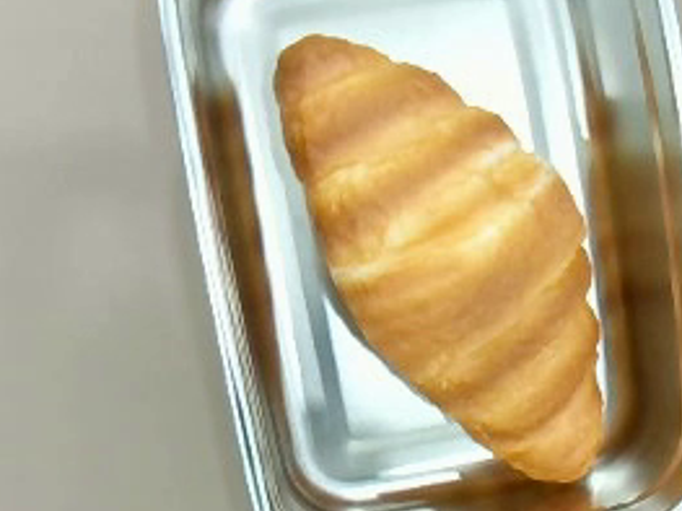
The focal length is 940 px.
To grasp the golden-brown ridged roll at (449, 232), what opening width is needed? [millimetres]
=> 69 millimetres
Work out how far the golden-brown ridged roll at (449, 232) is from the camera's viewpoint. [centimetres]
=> 24.9 centimetres
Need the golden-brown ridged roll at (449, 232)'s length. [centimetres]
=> 13.5 centimetres
